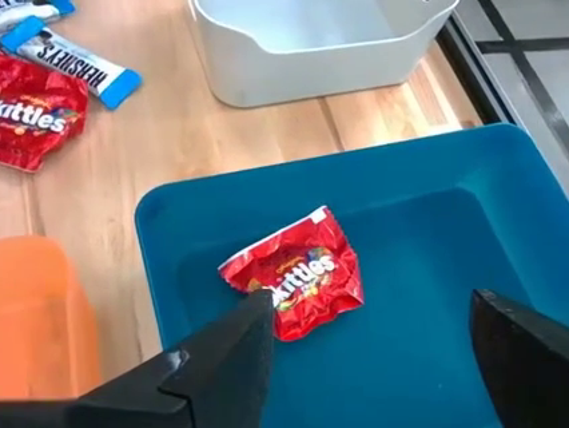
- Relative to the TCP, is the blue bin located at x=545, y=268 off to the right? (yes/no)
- Yes.
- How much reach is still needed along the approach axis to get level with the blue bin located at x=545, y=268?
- 18.3 cm.
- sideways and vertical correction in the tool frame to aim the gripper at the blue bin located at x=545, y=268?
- 13.1 cm right; 7.1 cm down.
